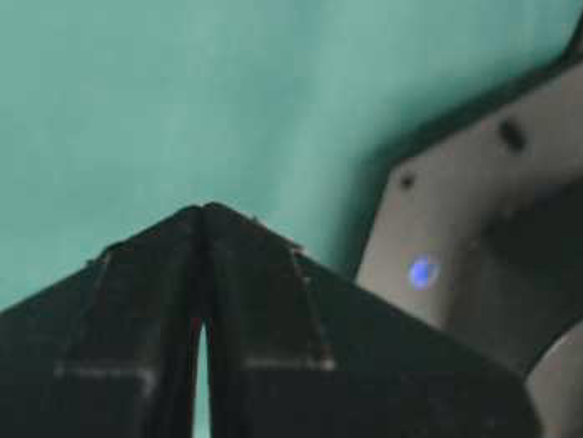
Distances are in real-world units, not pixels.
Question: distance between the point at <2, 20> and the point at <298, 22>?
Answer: Approx. 4.2 inches

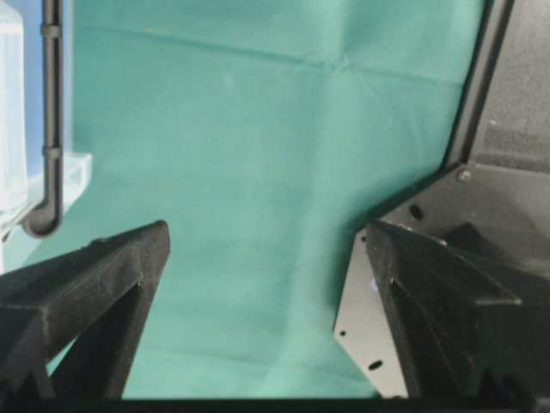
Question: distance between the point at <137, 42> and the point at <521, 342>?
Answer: Approx. 13.2 inches

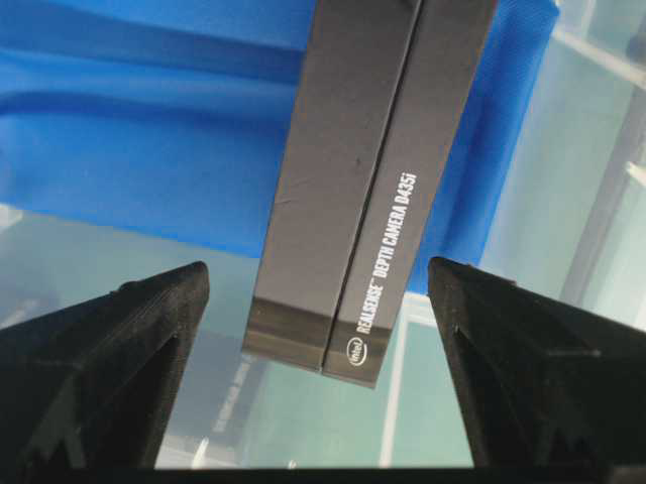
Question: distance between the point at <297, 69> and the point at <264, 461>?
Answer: Approx. 10.0 inches

